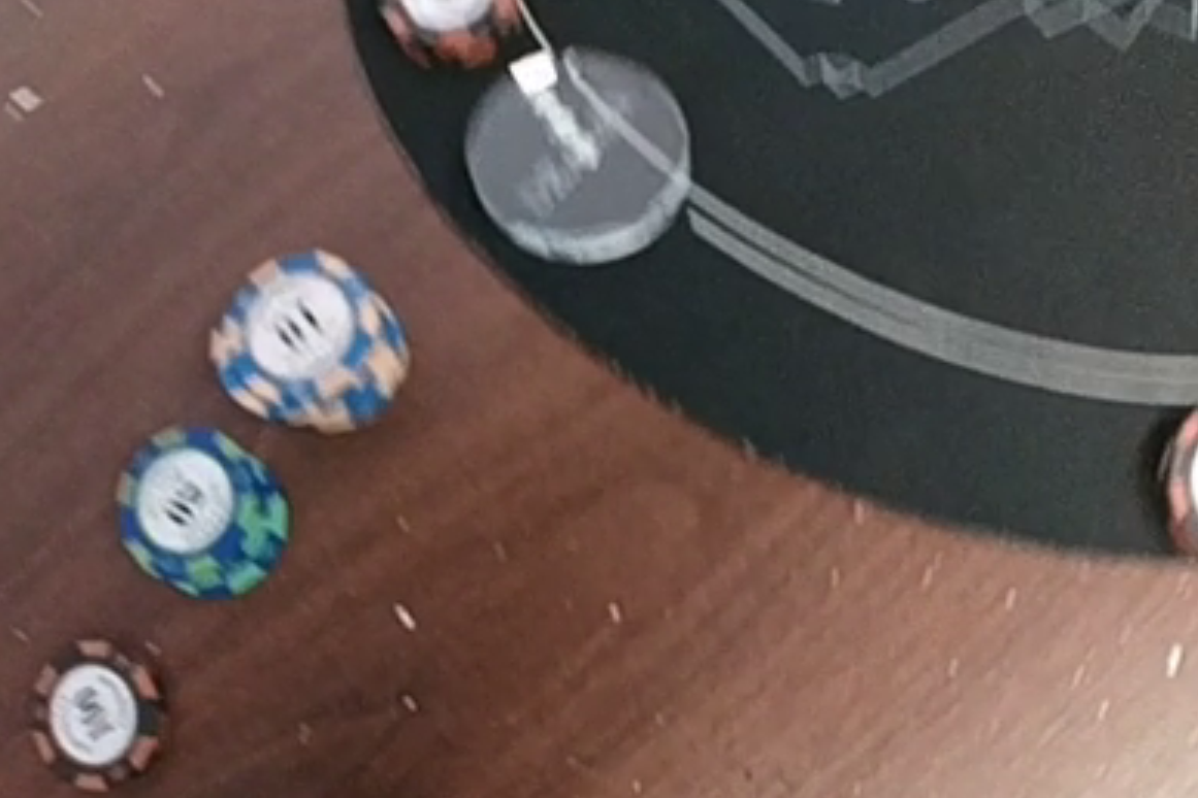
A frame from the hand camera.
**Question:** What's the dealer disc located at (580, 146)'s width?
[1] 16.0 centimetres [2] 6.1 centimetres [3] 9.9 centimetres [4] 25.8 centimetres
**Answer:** 2

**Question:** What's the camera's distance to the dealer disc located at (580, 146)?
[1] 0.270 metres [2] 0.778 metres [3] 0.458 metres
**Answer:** 1

